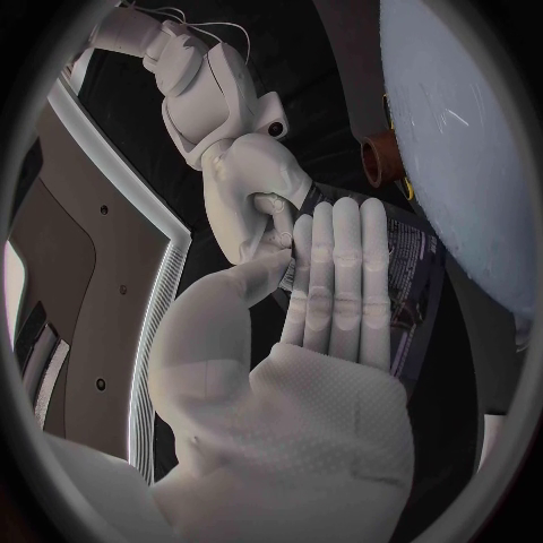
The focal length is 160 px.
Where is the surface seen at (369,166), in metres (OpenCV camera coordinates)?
(0.208, -0.181, 0.257)

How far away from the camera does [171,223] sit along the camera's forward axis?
1351mm

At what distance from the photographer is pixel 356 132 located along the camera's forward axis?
41.6 cm

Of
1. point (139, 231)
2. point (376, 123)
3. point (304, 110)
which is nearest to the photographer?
point (376, 123)

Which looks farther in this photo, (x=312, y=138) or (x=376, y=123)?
(x=312, y=138)

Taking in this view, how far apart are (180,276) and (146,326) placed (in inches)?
20.12

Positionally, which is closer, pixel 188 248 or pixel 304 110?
pixel 304 110

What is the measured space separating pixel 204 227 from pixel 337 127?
1395mm

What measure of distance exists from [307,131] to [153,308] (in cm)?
163.8

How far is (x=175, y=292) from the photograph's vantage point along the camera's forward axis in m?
1.29

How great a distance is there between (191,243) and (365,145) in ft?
5.46

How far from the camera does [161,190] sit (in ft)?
3.93

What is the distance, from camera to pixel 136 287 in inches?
38.12

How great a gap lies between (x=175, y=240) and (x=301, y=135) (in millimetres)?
1389

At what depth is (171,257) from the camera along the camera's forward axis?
4.345ft

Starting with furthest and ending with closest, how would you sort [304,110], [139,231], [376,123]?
[139,231]
[304,110]
[376,123]

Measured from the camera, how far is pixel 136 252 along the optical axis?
99.8 cm

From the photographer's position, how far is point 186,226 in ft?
4.97

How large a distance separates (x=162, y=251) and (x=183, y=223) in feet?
1.24

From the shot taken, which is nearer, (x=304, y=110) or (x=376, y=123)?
(x=376, y=123)

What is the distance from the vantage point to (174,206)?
1347 mm

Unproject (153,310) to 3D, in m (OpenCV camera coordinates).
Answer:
(-1.025, 0.262, 1.075)

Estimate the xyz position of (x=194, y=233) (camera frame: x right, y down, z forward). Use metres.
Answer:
(-0.866, -0.350, 1.556)
